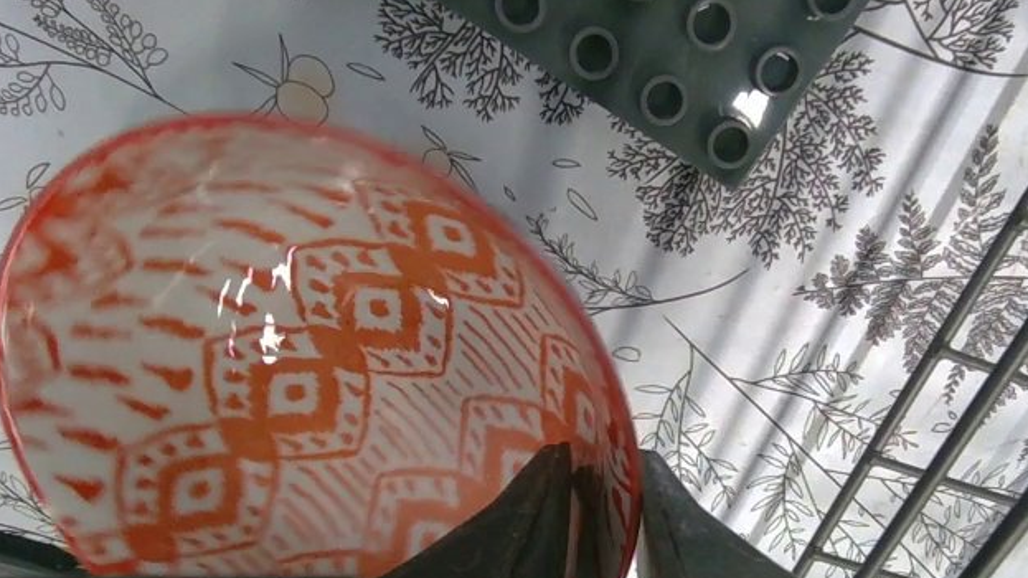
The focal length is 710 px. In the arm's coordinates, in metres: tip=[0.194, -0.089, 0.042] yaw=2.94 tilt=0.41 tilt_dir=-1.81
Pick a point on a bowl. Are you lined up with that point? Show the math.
Bowl: at (297, 352)
Spot straight below the gripper: (598, 461)
Offset right in the picture ≈ -0.065 m
Offset up in the picture ≈ 0.018 m
Picture right, in the arm's axes = (cos(yaw), sin(yaw)) = (cos(2.94), sin(2.94)) = (-0.980, 0.200)
Picture up, in the arm's axes = (-sin(yaw), cos(yaw)) = (-0.200, -0.980)
Move = offset right × picture right + offset up × picture up = -0.065 × (-0.980, 0.200) + 0.018 × (-0.200, -0.980) = (0.060, -0.031) m
Target = tip + move = (0.194, -0.089) + (0.060, -0.031) = (0.254, -0.120) m
Distance to move = √(0.060² + (-0.031)²) = 0.068 m
Lined up (within 0.02 m)? 0.068 ≥ 0.02, so no
